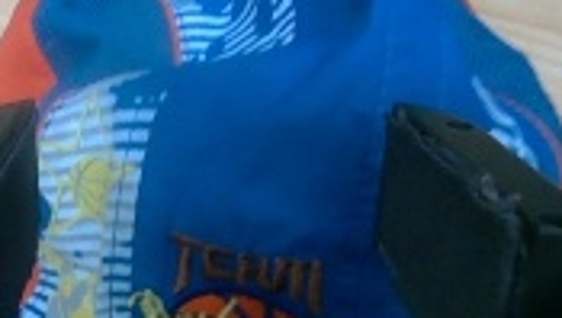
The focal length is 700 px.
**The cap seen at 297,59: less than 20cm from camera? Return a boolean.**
true

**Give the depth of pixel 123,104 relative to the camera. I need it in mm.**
143mm

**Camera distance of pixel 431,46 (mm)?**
127mm

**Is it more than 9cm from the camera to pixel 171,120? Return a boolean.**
true

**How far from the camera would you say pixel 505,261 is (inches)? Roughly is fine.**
3in

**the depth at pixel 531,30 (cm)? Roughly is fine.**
27cm

